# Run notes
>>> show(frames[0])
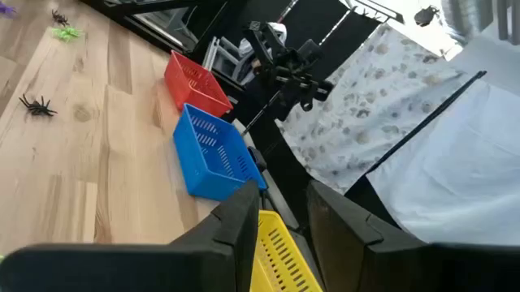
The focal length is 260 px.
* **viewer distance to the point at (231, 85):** 86.6 cm
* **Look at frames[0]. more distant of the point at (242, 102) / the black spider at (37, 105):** the point at (242, 102)
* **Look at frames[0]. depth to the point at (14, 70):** 30.6 cm
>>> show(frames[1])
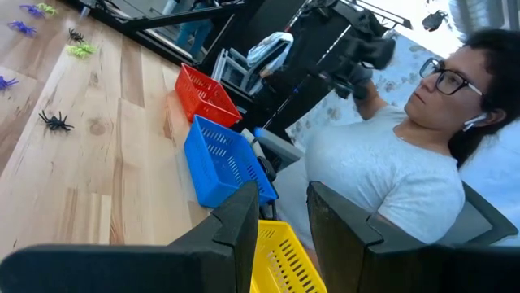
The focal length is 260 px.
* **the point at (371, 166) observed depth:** 47.9 cm
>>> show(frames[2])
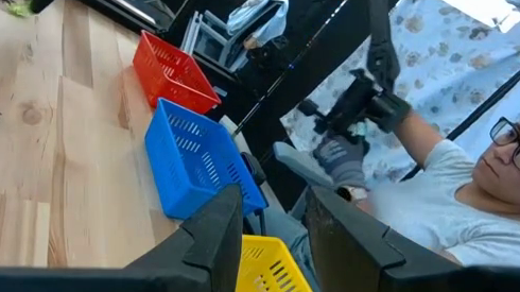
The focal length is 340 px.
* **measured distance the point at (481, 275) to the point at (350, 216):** 4.2 cm
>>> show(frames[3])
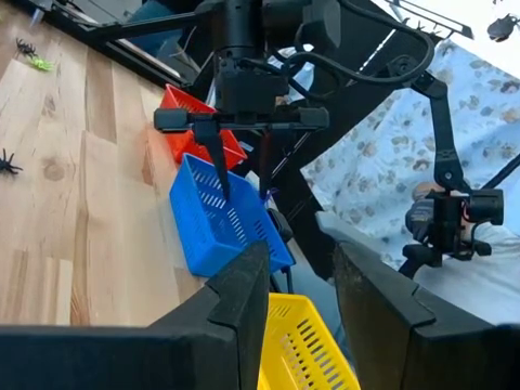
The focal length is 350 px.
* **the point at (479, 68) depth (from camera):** 164.0 cm
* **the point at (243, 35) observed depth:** 35.4 cm
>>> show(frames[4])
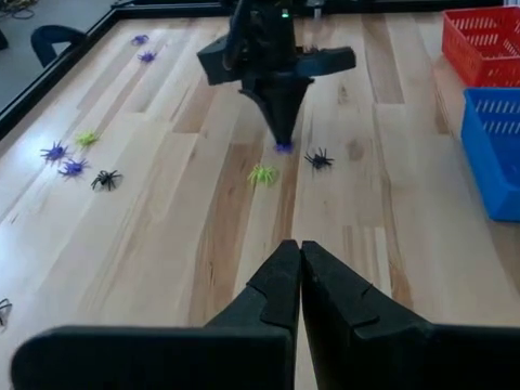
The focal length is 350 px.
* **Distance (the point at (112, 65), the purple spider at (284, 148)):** 38.3 cm
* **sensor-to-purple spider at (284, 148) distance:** 42.3 cm
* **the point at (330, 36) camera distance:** 62.0 cm
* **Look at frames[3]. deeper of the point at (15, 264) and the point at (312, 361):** the point at (312, 361)
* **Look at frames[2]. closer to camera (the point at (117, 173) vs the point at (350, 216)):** the point at (350, 216)
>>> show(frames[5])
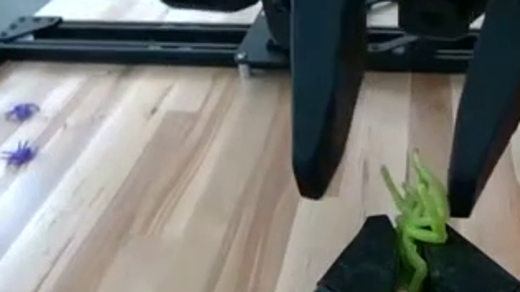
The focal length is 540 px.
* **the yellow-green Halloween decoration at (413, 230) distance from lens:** 9.3 cm
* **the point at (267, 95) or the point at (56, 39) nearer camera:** the point at (267, 95)
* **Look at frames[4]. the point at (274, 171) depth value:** 39.9 cm
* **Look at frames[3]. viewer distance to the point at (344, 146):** 234.7 cm
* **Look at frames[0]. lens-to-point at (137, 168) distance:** 32.8 cm
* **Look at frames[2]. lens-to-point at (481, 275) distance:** 4.0 cm
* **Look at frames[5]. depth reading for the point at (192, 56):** 66.2 cm
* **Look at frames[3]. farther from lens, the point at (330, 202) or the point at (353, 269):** the point at (330, 202)
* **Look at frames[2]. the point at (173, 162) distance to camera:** 36.0 cm
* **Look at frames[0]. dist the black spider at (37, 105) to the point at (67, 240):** 17.1 cm
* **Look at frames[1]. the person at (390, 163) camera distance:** 47.0 cm
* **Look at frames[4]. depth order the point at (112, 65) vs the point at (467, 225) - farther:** the point at (112, 65)
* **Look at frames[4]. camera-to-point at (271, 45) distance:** 34.7 cm
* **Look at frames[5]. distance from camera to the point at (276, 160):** 50.6 cm
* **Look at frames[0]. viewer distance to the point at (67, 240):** 21.6 cm
